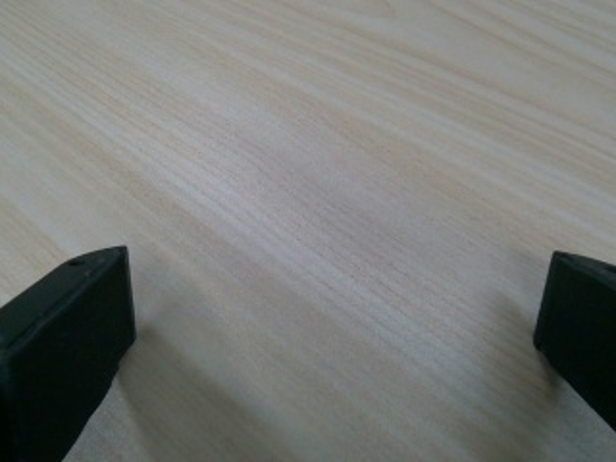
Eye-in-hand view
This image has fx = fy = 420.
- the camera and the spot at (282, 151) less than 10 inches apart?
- Yes.
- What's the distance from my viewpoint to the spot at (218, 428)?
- Roughly 9.0 centimeters.
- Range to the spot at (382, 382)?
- 9.6 centimeters, roughly.
